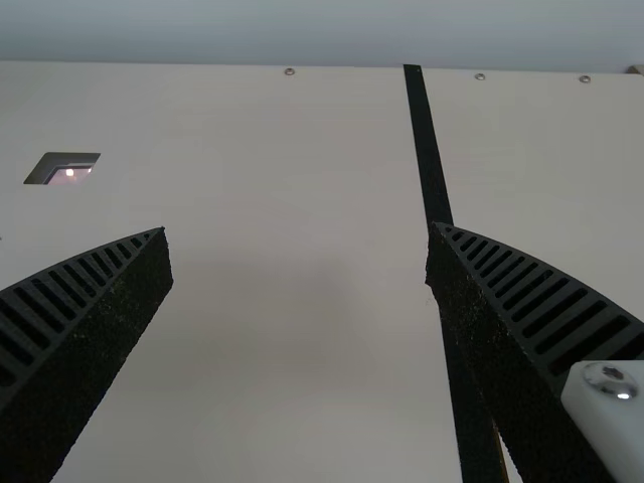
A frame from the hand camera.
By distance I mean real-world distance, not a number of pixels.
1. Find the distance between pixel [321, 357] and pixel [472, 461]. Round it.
They're about 11 cm apart.
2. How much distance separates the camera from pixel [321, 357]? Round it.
28 cm, roughly.
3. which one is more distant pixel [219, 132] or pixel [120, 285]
That would be pixel [219, 132].
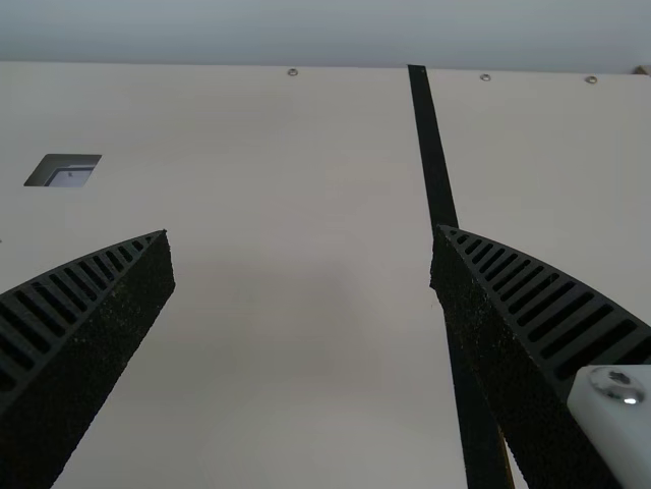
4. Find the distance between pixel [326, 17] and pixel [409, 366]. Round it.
They're about 48 cm apart.
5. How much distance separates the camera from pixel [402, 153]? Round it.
43 cm, roughly.
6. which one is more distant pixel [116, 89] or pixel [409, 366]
That would be pixel [116, 89].
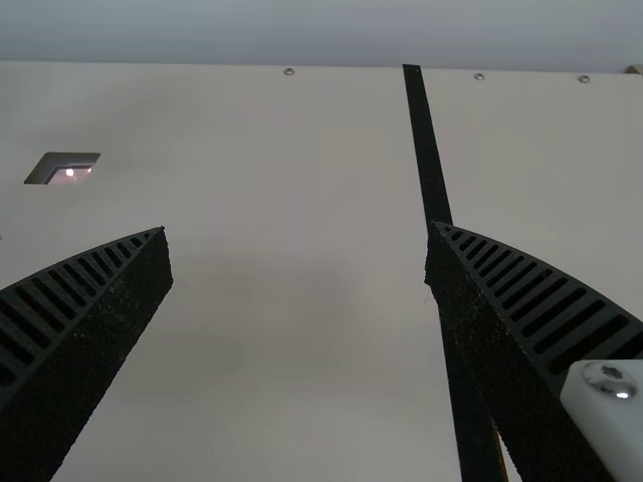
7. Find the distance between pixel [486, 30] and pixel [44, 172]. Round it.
They're about 58 cm apart.
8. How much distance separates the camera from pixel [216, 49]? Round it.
58 cm, roughly.
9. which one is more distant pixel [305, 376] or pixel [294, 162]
That would be pixel [294, 162].
